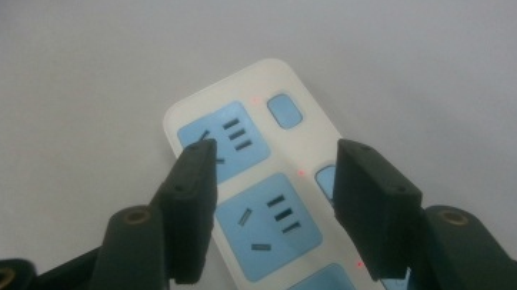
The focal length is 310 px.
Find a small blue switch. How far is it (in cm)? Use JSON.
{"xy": [282, 107], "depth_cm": 14.8}
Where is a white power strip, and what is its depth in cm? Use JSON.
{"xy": [294, 266], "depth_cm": 12.0}
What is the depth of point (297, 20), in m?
0.204
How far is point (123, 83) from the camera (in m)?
0.199
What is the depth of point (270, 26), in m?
0.205
